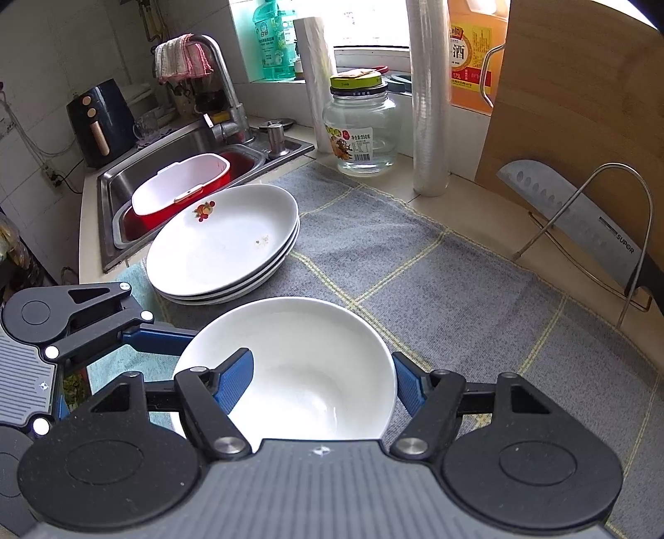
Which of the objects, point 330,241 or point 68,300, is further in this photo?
point 330,241

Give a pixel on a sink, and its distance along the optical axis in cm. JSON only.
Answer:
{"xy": [112, 232], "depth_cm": 49.4}

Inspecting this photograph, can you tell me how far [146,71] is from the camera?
1134mm

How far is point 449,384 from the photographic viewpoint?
0.09 metres

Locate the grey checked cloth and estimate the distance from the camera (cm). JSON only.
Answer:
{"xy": [456, 290], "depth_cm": 26.9}

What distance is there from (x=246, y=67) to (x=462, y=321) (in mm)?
794

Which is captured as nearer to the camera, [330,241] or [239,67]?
[330,241]

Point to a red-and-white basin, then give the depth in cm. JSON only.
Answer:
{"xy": [178, 186], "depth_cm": 61.6}

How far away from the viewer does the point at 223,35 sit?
23.94 inches

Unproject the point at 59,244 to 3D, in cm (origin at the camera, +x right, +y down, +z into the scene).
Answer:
(-147.7, -22.3, 127.3)

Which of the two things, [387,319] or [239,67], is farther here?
[239,67]

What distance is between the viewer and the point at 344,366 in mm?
150

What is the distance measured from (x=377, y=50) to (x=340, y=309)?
59.0cm

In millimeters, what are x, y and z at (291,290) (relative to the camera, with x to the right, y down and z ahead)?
(-28, 7, 298)

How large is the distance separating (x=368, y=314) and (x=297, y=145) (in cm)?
41.0

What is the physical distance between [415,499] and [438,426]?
0.075 ft

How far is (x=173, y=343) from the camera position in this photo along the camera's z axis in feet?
0.50

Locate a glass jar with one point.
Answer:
(360,133)

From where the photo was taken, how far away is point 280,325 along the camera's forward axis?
16.2cm

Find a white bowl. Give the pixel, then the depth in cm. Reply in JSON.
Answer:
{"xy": [316, 360], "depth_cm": 15.8}

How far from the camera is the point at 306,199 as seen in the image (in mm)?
408

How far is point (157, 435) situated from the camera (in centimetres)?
5.3
